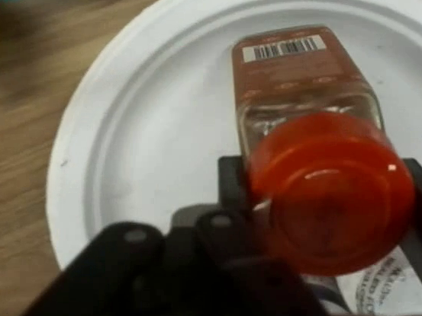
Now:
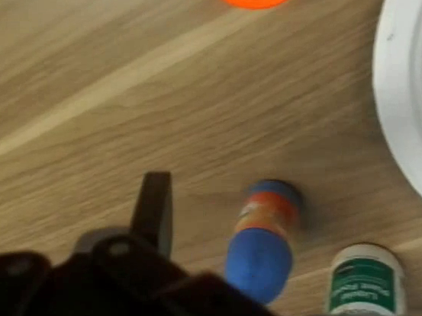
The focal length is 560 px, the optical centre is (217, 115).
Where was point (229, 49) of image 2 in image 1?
out of view
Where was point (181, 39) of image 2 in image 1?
out of view
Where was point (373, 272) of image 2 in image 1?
out of view
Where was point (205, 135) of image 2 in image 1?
out of view
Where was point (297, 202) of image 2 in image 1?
out of view
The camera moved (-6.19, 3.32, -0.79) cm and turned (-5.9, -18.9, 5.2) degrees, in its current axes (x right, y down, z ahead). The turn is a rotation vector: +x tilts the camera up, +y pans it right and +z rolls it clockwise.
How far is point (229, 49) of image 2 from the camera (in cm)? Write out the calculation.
Same point in image 1: out of view, so can't triangulate
Estimated depth: about 30.3 cm
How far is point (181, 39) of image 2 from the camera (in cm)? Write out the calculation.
Same point in image 1: out of view, so can't triangulate
Estimated depth: about 30.8 cm
